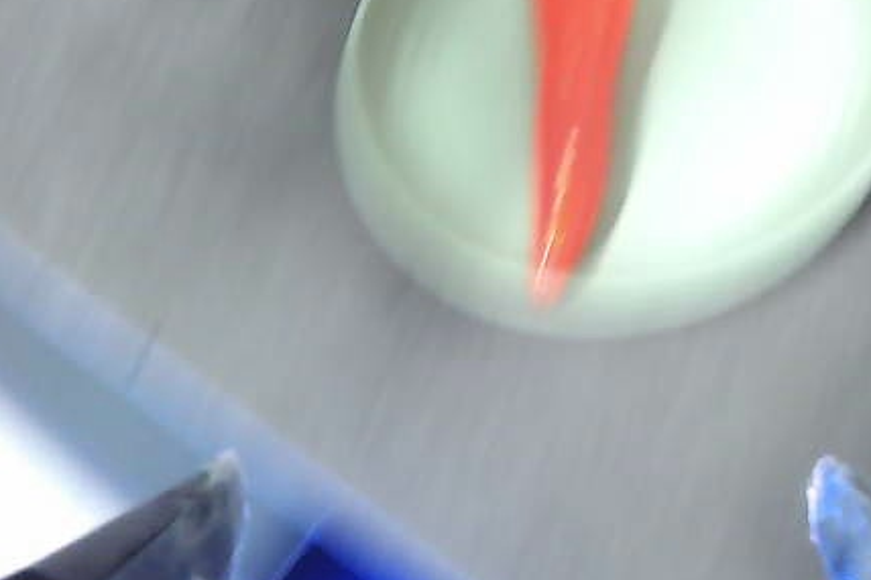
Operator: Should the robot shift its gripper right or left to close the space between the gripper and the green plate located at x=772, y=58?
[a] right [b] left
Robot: a
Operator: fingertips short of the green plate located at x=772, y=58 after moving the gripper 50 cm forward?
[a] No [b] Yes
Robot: a
